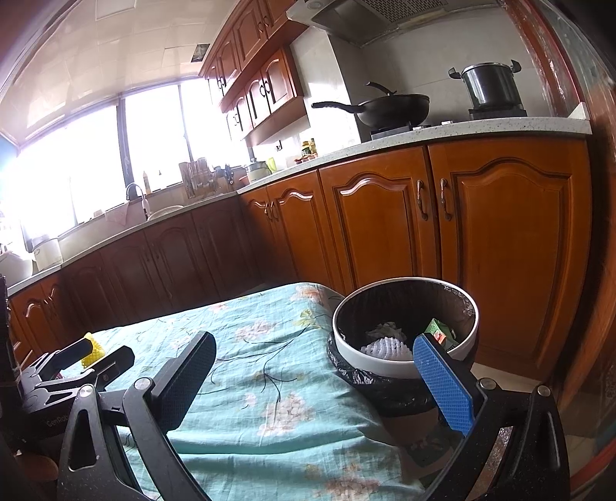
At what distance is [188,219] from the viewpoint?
4.415 ft

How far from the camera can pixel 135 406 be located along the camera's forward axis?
0.050 meters

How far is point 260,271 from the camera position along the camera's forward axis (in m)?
1.684

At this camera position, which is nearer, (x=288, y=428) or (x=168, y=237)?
(x=288, y=428)

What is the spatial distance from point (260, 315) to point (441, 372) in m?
0.384

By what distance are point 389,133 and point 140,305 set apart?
164.1cm

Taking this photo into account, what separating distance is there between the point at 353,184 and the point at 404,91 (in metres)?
0.676

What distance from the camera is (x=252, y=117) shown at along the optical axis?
1504 millimetres

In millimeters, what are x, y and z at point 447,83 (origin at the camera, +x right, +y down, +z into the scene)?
(597, -803, 696)

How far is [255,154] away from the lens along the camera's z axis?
7.051 feet

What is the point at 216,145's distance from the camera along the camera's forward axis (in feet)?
6.443

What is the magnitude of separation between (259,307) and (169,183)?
1.823 metres

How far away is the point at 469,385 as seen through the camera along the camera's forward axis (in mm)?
63

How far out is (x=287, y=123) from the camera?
5.329ft

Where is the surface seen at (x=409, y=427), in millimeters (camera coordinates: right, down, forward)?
(105, 176, 197)

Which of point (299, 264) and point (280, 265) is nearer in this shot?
point (299, 264)

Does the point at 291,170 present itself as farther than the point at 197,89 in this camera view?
No
